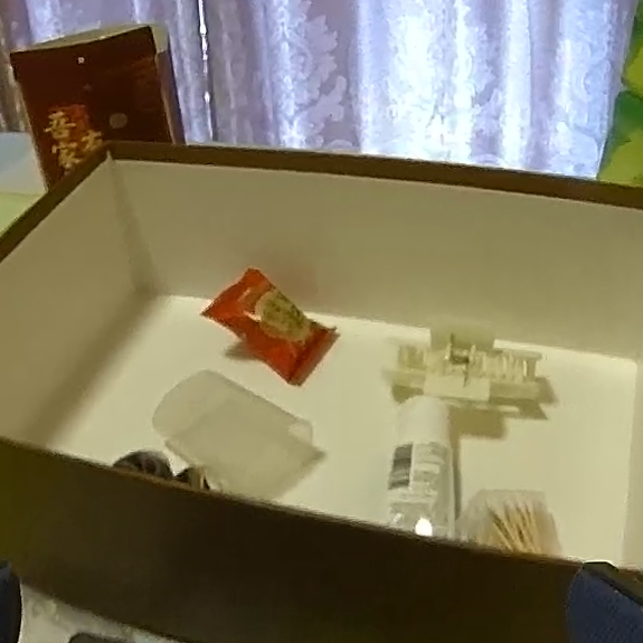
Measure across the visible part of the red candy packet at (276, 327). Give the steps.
Real span: about 6.8 cm
Endpoints: (227, 288), (315, 359)
Apparent span = sqrt((315 - 227)^2 + (359 - 288)^2) = 113 px
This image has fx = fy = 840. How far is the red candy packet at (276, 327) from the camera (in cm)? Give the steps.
Distance = focal length * real span / apparent span = 840 * 6.8 / 113 = 50.5 cm
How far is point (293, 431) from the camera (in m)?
0.428
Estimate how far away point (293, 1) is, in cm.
143.9
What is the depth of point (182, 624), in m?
0.351
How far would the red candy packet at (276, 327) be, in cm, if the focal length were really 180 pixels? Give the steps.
Distance = focal length * real span / apparent span = 180 * 6.8 / 113 = 10.8 cm
